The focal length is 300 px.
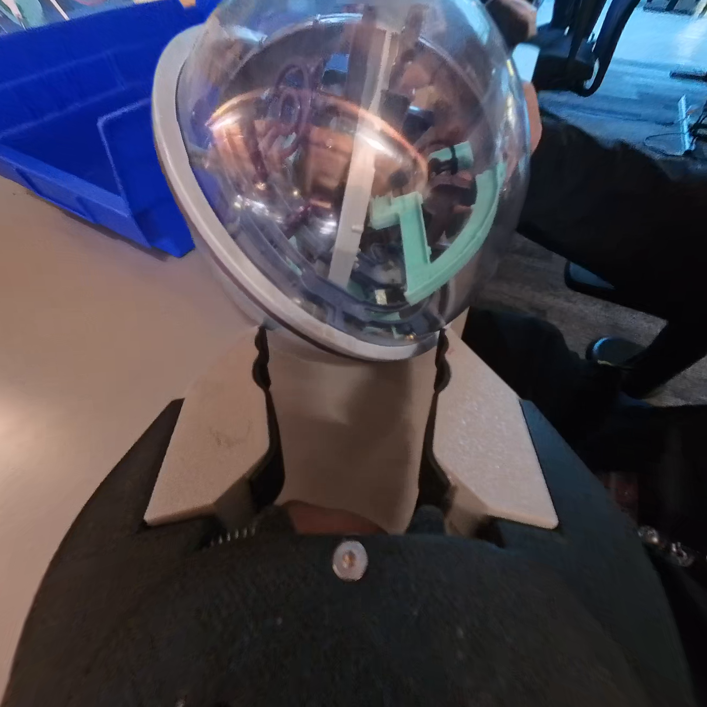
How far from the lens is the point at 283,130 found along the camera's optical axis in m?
0.09

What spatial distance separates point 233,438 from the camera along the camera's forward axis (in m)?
0.08

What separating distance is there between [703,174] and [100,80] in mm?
562

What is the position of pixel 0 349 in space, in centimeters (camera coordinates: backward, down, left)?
(-20.5, -0.3, 24.4)

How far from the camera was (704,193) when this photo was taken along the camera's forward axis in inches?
9.40

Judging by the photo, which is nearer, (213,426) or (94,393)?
(213,426)

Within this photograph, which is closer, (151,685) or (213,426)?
(151,685)

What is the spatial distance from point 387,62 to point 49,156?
0.38 meters

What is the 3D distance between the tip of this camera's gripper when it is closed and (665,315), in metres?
0.36

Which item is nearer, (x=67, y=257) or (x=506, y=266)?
(x=67, y=257)

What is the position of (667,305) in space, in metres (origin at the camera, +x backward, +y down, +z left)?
(-0.296, -0.048, -0.313)

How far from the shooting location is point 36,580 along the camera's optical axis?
13.8 cm

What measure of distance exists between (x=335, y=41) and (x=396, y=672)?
0.15m

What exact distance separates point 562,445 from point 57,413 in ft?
0.84

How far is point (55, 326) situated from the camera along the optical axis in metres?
0.22

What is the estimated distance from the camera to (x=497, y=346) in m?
0.38

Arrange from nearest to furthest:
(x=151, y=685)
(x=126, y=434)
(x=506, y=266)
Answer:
(x=151, y=685) < (x=126, y=434) < (x=506, y=266)

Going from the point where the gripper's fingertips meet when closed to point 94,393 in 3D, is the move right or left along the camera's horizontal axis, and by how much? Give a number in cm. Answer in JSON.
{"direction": "left", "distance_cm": 16.4}

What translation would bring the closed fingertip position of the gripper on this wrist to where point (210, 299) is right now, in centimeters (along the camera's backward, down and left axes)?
(-7.8, -2.7, 11.1)

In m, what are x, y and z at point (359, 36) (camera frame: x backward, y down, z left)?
(-0.090, -0.097, -0.002)

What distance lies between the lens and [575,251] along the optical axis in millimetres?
285

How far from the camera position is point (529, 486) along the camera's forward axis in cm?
6.5

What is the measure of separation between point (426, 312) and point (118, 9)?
459 millimetres

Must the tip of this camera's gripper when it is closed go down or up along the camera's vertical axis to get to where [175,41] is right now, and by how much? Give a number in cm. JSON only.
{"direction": "up", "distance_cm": 9.4}

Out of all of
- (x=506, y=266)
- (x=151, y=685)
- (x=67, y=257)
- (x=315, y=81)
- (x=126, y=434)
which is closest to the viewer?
(x=151, y=685)

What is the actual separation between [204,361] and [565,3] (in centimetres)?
275.6

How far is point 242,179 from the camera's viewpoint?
0.09 meters
